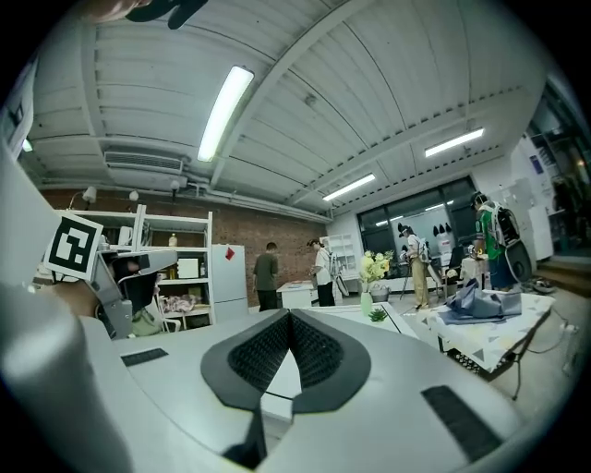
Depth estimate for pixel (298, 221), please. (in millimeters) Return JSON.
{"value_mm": 4093}
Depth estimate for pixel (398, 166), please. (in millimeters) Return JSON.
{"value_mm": 2403}
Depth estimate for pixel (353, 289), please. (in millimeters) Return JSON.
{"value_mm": 3917}
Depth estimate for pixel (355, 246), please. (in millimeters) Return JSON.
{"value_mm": 3976}
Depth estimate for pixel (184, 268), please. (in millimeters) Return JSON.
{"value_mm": 1568}
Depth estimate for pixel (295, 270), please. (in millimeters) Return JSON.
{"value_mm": 3620}
